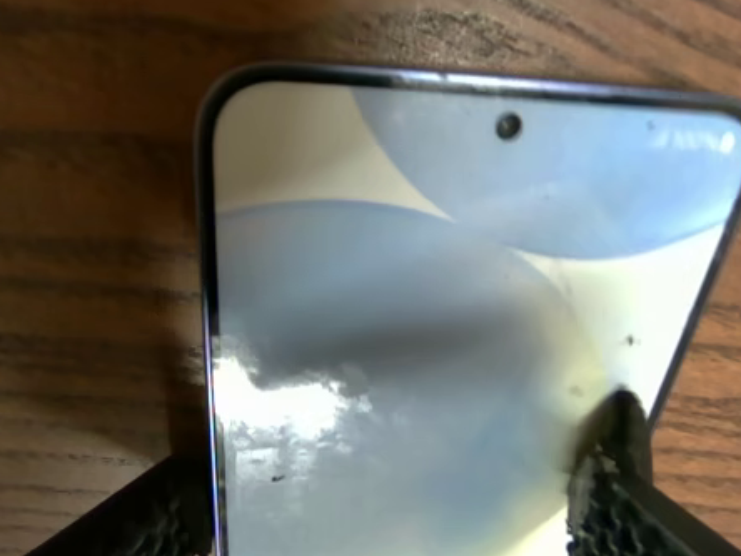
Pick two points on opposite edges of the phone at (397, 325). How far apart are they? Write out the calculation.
Physical size ≈ 8.3 cm
Endpoints: (206, 325), (693, 325)
Size in pixels = 693 - 206 = 487 px
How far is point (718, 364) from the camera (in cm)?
10.4
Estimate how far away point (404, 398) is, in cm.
9.0
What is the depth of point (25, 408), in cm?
8.7
